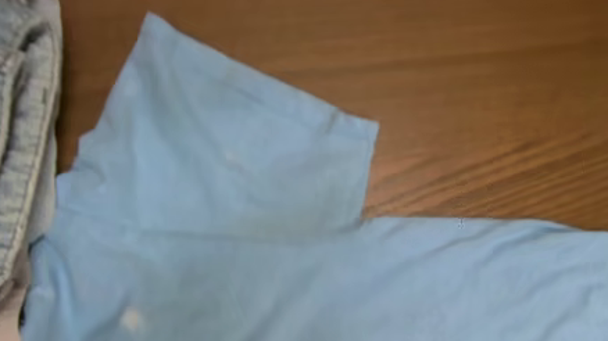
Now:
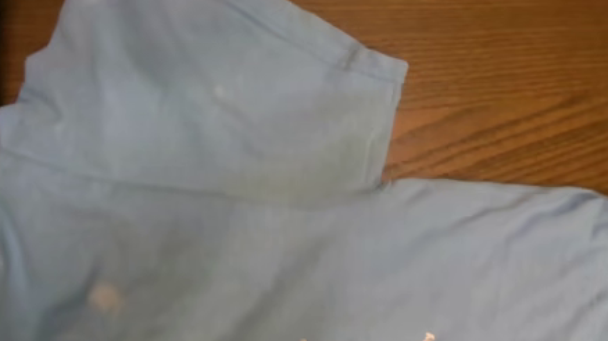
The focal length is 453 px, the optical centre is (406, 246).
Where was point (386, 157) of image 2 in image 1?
[364, 200]
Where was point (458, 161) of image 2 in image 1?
[428, 201]
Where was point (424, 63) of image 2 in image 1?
[393, 122]
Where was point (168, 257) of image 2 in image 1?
[184, 287]
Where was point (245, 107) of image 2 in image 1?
[247, 165]
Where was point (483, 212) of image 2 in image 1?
[452, 243]
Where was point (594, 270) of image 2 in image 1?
[559, 291]
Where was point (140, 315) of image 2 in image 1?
[161, 336]
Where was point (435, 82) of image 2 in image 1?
[404, 138]
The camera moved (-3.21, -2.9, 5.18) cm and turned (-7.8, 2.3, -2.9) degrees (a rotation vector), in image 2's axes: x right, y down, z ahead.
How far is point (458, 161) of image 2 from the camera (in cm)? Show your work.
Match in image 1: (428, 201)
Lens distortion: small
With the camera's turn undone = (428, 201) rotated by (7.8, -2.3, 2.9) degrees = (414, 138)
Disparity in x = 414 - 458 = -44 px
Pixels from centre = 414 - 406 = 8 px
Depth = (focal length · move right - pixels from centre · move ahead) / disparity = (453 · (-3.21) - 8 · 5.18) / (-44) = (-1454.13 - 41.44) / (-44) = -1495.57 / (-44) = 34.0 cm
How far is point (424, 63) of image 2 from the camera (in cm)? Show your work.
Match in image 1: (393, 122)
Lens distortion: small
With the camera's turn undone = (393, 122) rotated by (7.8, -2.3, 2.9) degrees = (382, 51)
Disparity in x = 382 - 424 = -42 px
Pixels from centre = 382 - 406 = -24 px
Depth = (focal length · move right - pixels from centre · move ahead) / disparity = (453 · (-3.21) - (-24) · 5.18) / (-42) = (-1454.13 - (-124.32)) / (-42) = -1329.81 / (-42) = 31.7 cm
